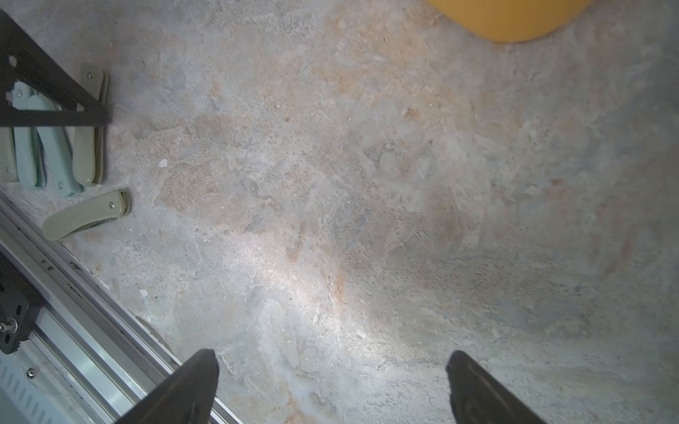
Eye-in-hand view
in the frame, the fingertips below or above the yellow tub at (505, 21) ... below
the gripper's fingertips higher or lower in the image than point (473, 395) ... higher
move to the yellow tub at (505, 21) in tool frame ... 9.0 cm right, 12.0 cm up, 9.2 cm forward
